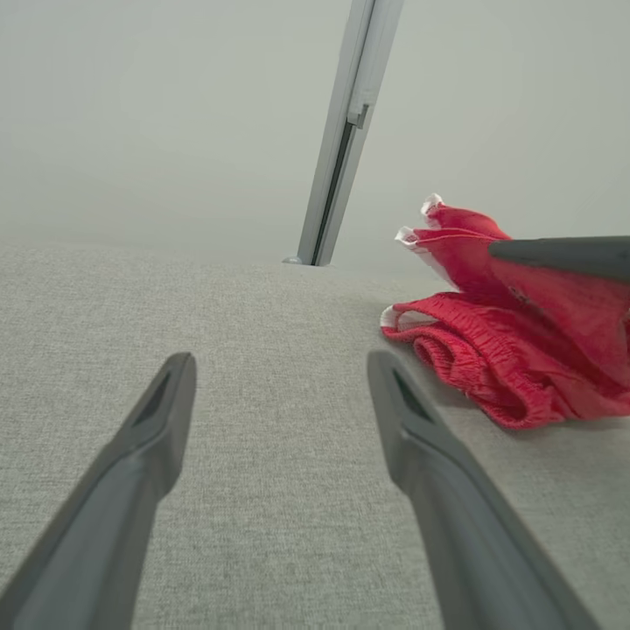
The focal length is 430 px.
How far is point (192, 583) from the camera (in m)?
0.166
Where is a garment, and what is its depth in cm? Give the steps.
Pixel: (534, 339)
Edges: (487, 413), (554, 271)
Apparent span = √((554 - 487)² + (413 - 271)²) = 157 px
Real span ≈ 9.5 cm
Distance = focal length · real span / apparent span = 430 · 9.5 / 157 = 26.0 cm
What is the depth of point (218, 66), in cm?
59.9
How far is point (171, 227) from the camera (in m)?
0.720
